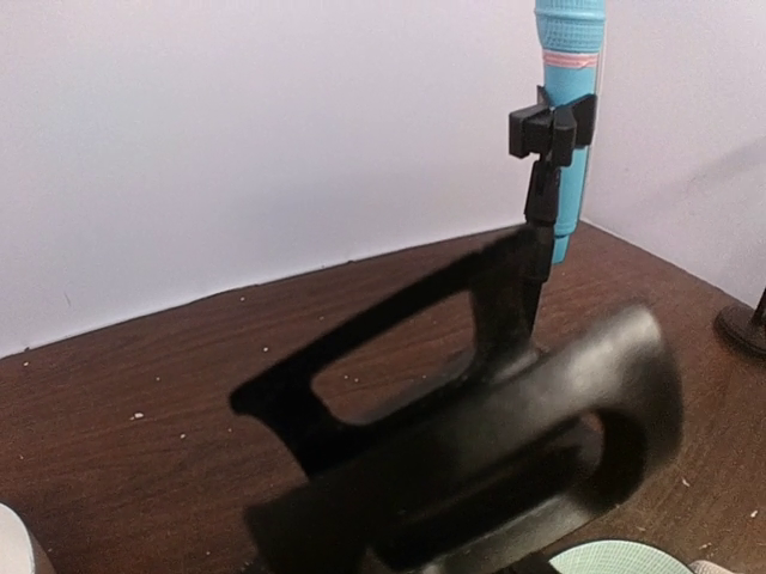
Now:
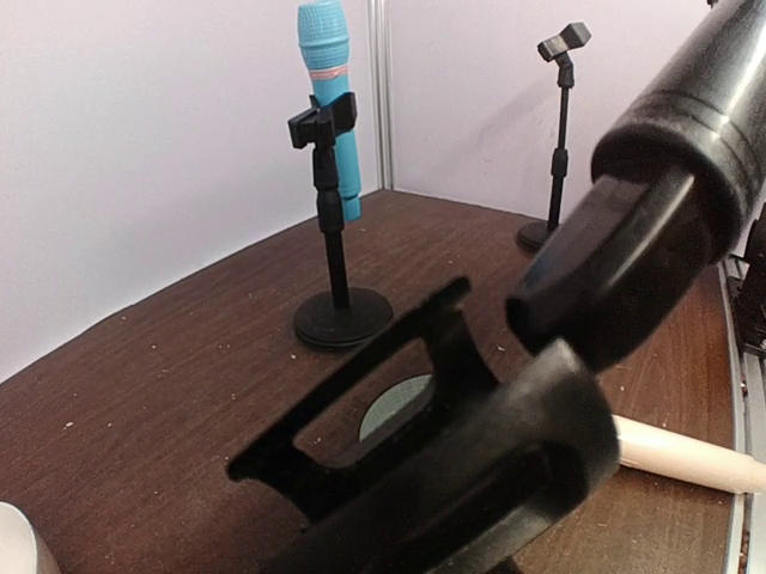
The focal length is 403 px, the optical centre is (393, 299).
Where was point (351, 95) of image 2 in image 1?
[594, 99]
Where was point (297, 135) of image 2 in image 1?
[520, 138]
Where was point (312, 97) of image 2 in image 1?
[542, 89]
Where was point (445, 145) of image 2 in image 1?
[649, 183]
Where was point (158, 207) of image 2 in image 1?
[312, 181]
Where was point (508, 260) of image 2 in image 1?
[705, 349]
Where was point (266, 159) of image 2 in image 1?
[449, 153]
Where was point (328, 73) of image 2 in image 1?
[572, 60]
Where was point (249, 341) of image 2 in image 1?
[383, 381]
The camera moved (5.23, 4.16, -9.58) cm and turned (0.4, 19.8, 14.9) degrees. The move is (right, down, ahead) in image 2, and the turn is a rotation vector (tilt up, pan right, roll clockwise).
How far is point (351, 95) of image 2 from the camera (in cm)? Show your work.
Same point in image 1: (594, 99)
Lens distortion: too large to triangulate
Depth ≈ 34.1 cm
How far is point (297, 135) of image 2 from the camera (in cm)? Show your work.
Same point in image 1: (520, 138)
Lens distortion: too large to triangulate
Depth ≈ 30.9 cm
